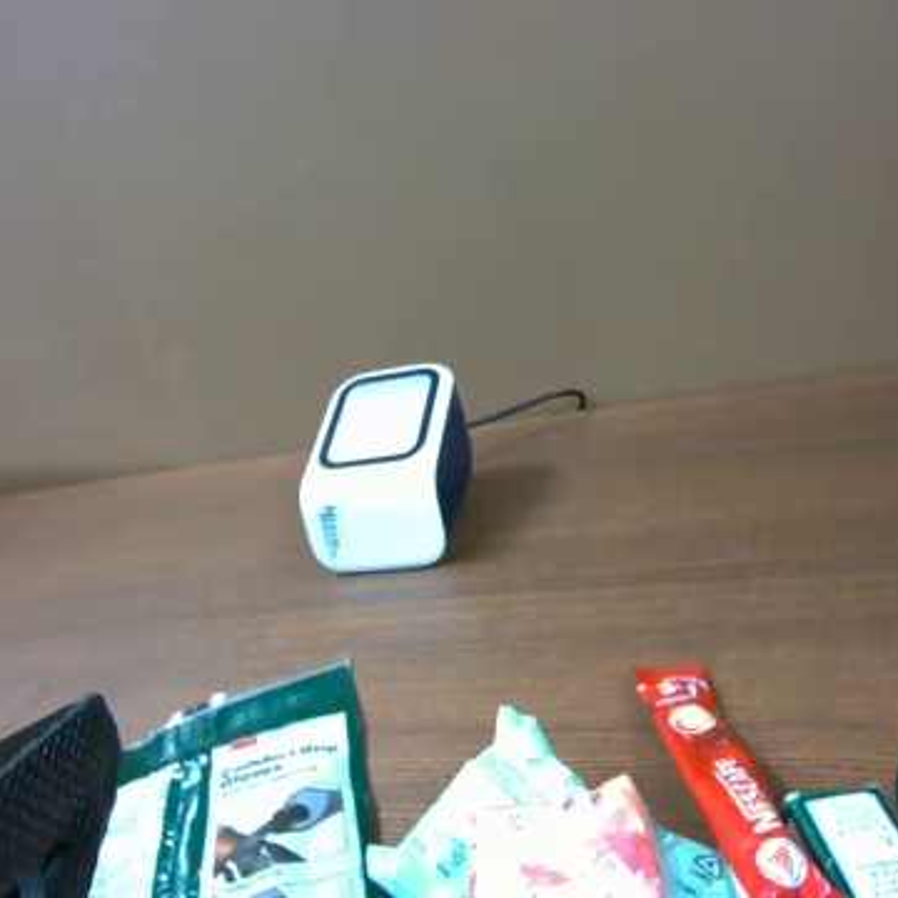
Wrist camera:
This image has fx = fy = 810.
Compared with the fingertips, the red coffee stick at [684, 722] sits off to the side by 6.5 centimeters to the right.
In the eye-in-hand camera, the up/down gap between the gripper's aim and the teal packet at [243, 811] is 19.6 centimeters down.
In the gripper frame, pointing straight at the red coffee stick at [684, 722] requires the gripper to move down.
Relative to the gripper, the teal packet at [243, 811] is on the left.
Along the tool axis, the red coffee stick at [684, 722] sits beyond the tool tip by 16.2 centimeters.
